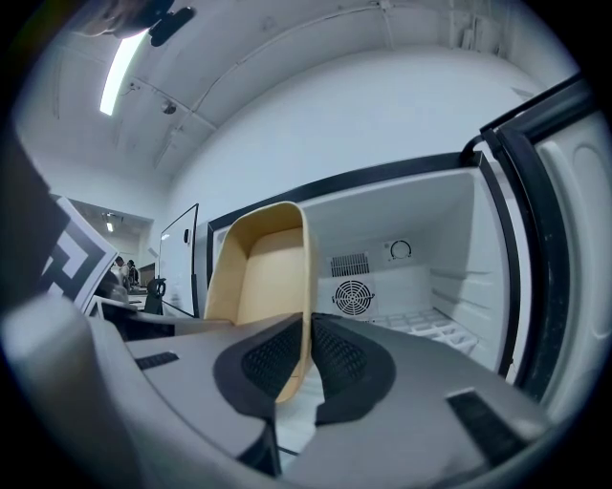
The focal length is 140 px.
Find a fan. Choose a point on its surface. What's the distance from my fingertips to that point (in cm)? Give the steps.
Where the fingertips would meet: at (297, 310), depth: about 10.7 cm
Fan: at (354, 299), depth: about 31.2 cm
Ahead = object depth - fingertip depth = 31.2 - 10.7 = 20.5 cm
Right of the fingertips: about 11.7 cm
Down from the fingertips: about 7.8 cm
Straight-line distance = sqrt(ahead^2 + right^2 + down^2) = sqrt(20.5^2 + 11.7^2 + 7.8^2) = 24.9 cm
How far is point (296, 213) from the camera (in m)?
0.143
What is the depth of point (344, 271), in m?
0.334
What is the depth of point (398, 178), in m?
0.123
